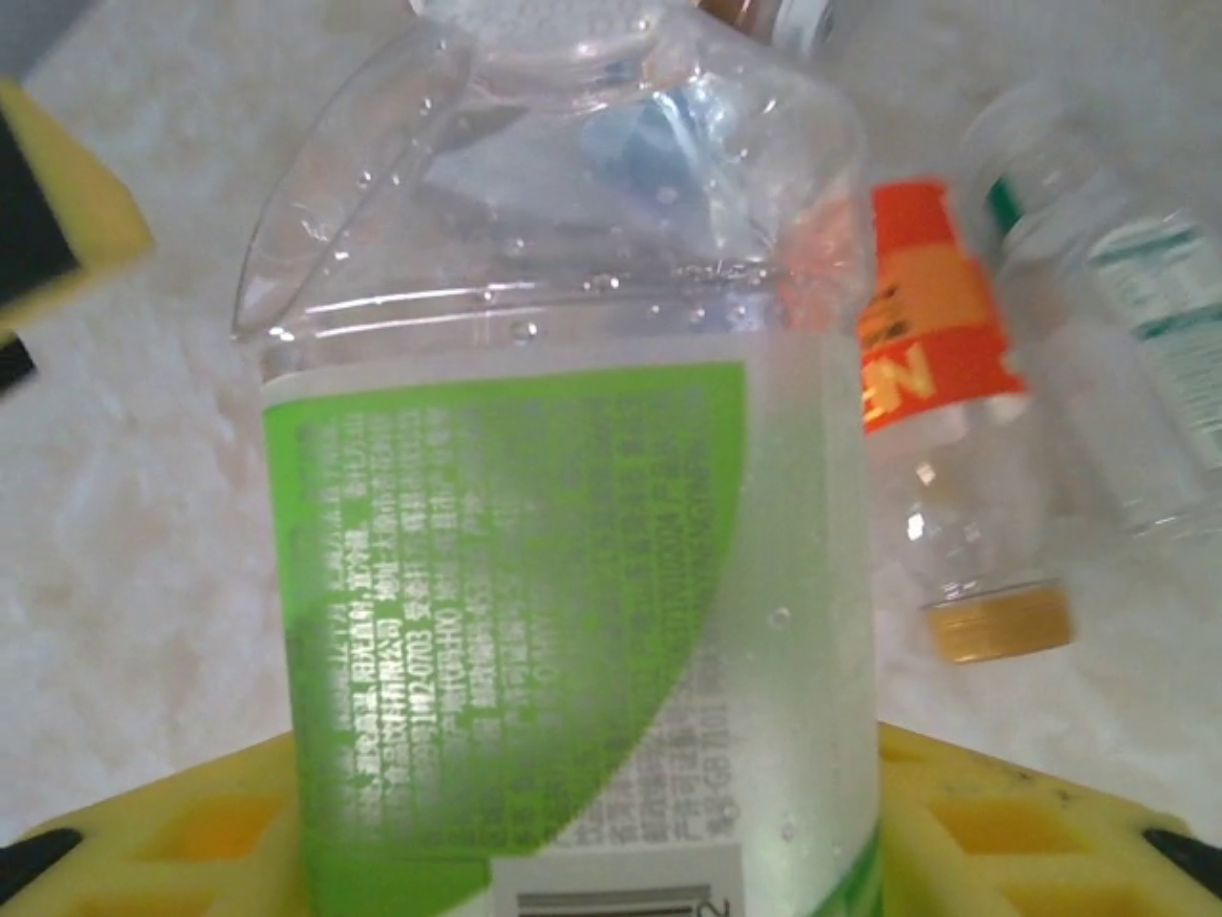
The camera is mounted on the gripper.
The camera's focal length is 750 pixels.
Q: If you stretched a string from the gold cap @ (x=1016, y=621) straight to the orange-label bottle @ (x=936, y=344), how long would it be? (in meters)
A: 0.083 meters
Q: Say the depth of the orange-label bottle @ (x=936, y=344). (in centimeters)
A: 22.2 centimeters
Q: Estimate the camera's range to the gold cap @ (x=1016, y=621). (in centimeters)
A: 21.0 centimeters
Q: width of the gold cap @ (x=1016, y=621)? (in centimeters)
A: 1.8 centimeters
